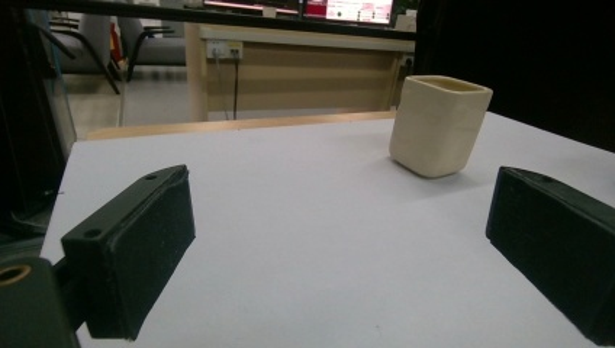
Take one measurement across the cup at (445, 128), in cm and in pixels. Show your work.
Physical size: about 9.5 cm
Edges: (397, 116), (475, 136)
Size in the image = sqrt((475 - 397)^2 + (136 - 116)^2) = 81 px
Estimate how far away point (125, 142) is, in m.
0.398
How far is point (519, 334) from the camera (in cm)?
20.4
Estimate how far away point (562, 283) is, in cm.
7.3
